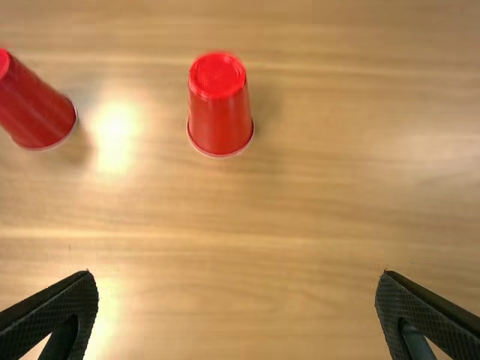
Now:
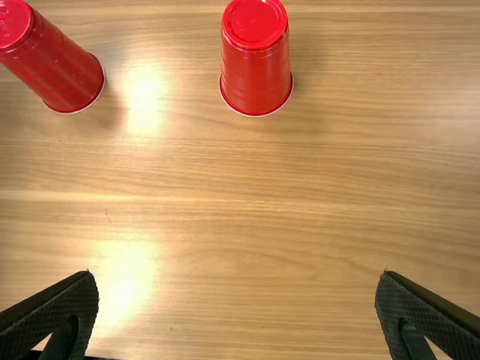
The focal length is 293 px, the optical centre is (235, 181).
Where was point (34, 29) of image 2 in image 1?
[10, 73]
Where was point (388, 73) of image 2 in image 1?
[336, 122]
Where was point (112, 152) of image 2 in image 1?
[80, 189]
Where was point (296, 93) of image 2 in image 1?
[257, 137]
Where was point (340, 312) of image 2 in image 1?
[299, 344]
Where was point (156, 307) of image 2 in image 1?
[116, 346]
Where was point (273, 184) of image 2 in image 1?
[235, 221]
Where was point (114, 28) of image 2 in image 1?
[89, 73]
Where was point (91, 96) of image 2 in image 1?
[62, 135]
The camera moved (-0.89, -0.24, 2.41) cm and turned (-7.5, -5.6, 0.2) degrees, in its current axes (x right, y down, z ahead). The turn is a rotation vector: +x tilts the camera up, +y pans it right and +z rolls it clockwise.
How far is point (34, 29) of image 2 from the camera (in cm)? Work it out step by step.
Same point in image 1: (10, 73)
Lens distortion: small
With the camera's turn undone = (10, 73) rotated by (7.5, 5.6, -0.2) degrees = (41, 37)
Shift in y = 37 - 29 = 8 px, too small to triangulate
Depth by eye: about 29.6 cm
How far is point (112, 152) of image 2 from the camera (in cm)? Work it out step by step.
Same point in image 1: (80, 189)
Lens distortion: small
With the camera's turn undone = (80, 189) rotated by (7.5, 5.6, -0.2) degrees = (114, 151)
Shift in x = 114 - 112 = 2 px, too small to triangulate
Depth by eye: about 37.9 cm
